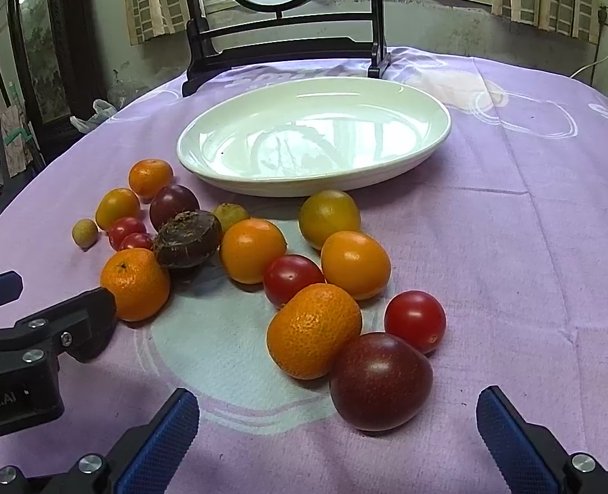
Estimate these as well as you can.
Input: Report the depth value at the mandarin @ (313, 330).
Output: 13.5 cm
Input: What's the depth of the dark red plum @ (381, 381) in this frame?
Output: 11.4 cm
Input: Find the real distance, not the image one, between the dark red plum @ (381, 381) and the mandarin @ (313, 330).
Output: 3.4 cm
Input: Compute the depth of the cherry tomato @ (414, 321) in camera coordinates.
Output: 14.4 cm
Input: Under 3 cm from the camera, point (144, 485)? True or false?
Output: false
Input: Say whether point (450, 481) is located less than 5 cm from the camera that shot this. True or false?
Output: false
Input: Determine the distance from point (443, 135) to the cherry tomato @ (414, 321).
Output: 17.2 cm
